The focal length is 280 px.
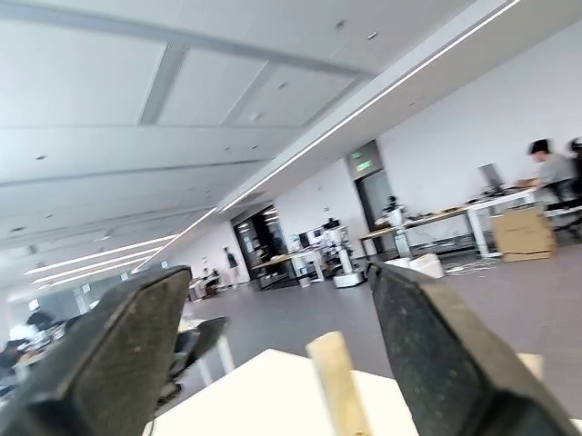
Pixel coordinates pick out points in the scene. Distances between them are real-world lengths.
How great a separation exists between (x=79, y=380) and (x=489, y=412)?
0.255ft

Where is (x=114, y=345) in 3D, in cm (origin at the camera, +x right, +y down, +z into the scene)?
(-3.8, 2.3, 6.0)

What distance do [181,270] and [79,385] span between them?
0.133ft

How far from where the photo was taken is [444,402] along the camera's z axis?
0.06 m

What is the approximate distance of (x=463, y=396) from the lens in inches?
2.20

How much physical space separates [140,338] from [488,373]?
0.07 m

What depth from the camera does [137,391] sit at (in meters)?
0.07

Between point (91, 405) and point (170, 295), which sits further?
point (170, 295)

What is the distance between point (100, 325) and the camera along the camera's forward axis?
0.06m

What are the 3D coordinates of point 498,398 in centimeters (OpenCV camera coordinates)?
(3.8, 2.8, 4.9)

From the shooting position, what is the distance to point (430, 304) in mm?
64

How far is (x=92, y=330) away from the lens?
0.06 m

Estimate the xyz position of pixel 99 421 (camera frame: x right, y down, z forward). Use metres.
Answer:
(-0.038, 0.037, 0.056)

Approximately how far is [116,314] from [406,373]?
74mm

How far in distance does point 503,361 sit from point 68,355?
8.7cm

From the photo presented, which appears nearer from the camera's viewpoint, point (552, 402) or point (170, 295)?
point (552, 402)

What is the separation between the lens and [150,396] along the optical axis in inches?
2.77

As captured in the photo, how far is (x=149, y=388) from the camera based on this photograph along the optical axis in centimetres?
7.0

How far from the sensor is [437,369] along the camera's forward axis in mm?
62
